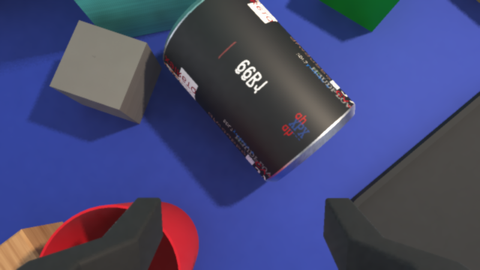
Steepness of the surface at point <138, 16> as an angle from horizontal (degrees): 90
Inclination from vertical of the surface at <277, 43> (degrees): 63
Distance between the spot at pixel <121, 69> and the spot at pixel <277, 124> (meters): 0.11
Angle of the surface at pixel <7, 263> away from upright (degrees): 90
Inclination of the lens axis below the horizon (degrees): 81
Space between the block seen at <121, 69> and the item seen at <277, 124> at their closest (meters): 0.01
